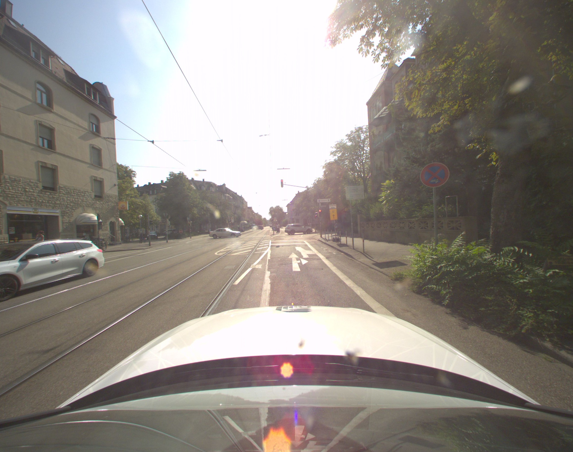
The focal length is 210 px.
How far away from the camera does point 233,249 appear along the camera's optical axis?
47.5ft

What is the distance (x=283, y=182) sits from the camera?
2345 centimetres

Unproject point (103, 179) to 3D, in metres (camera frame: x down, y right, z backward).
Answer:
(-4.96, -20.70, -23.68)

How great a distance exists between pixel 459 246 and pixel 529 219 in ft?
12.3

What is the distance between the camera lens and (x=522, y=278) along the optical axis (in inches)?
130

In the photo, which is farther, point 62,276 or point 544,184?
point 62,276

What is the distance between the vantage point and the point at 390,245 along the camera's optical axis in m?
12.0

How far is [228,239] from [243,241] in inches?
211

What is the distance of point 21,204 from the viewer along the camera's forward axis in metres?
15.8

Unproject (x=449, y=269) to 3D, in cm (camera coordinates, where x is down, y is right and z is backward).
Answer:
(80, 289, -390)

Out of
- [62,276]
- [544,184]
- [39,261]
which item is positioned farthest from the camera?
[62,276]

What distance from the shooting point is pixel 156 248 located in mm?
20552

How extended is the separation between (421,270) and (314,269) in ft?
11.0

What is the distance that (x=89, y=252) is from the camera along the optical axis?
809cm

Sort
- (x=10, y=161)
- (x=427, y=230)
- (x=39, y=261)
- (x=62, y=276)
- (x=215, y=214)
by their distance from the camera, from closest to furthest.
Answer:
(x=39, y=261)
(x=62, y=276)
(x=427, y=230)
(x=10, y=161)
(x=215, y=214)

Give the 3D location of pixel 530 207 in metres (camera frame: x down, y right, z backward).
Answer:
(-0.47, 6.62, -5.90)

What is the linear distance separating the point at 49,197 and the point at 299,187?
22.0 meters

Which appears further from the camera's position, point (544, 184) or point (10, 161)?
point (10, 161)

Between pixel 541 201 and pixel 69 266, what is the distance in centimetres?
1420

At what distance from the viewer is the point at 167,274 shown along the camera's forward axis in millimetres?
7074

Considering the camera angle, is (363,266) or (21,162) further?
(21,162)

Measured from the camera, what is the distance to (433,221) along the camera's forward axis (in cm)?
1030

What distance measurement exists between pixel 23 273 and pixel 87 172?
855 inches
